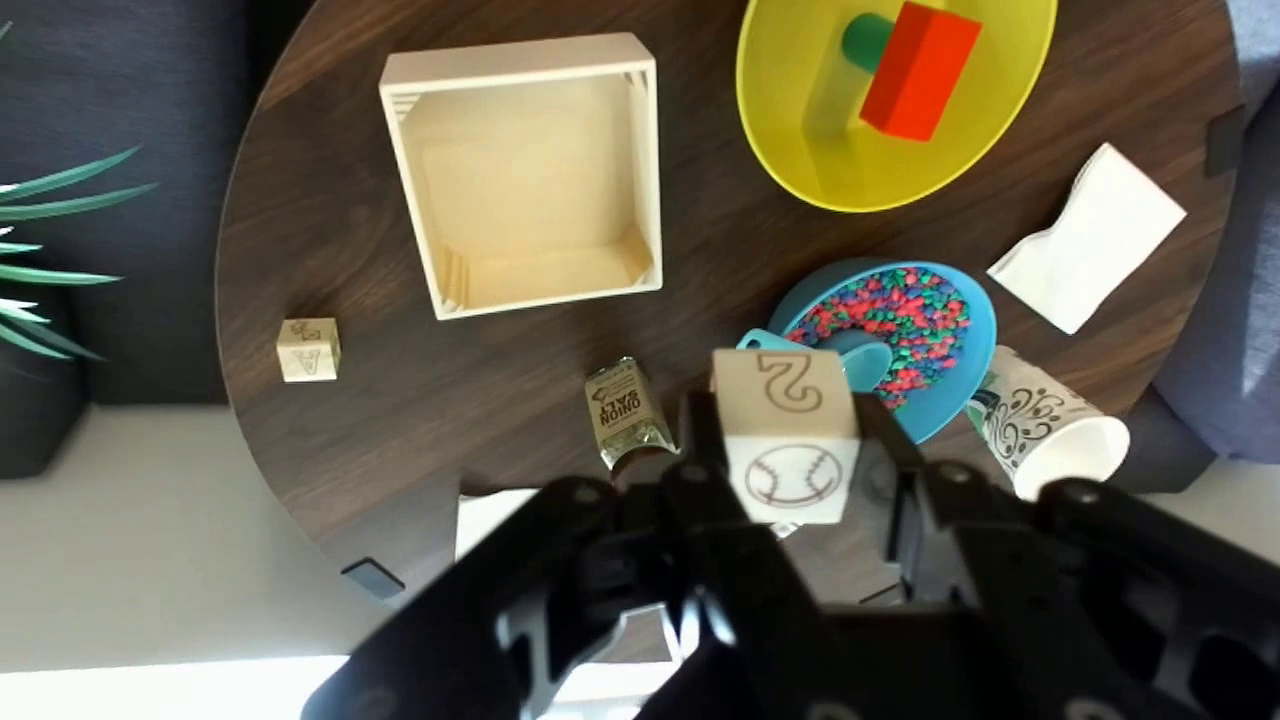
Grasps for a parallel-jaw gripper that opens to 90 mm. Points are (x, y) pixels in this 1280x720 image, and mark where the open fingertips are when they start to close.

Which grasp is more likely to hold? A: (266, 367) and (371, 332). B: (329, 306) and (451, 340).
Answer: A

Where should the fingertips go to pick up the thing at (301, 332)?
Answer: [[268, 342], [356, 339]]

